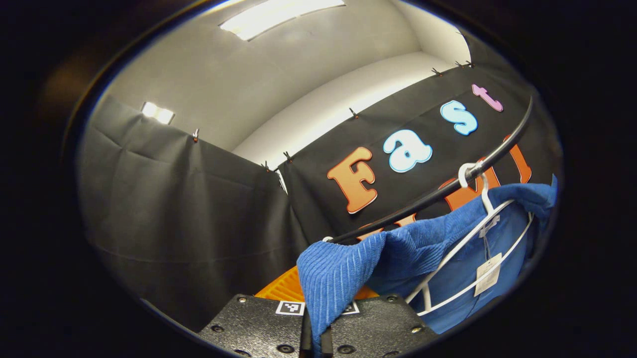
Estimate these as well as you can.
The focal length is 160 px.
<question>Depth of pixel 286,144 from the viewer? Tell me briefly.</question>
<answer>Looks like 193.3 centimeters.</answer>
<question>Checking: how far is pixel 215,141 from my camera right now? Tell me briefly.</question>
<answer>Maybe 203.5 centimeters.</answer>
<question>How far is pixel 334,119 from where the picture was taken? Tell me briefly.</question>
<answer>About 169.2 centimeters from the camera.</answer>
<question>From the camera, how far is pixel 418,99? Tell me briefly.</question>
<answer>Roughly 68.8 centimeters.</answer>
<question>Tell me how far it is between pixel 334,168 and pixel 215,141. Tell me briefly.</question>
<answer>Around 212.7 centimeters, point to point.</answer>
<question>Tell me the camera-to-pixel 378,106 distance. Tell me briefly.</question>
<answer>It's about 83.3 centimeters away.</answer>
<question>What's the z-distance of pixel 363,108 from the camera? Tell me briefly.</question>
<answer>Maybe 89.2 centimeters.</answer>
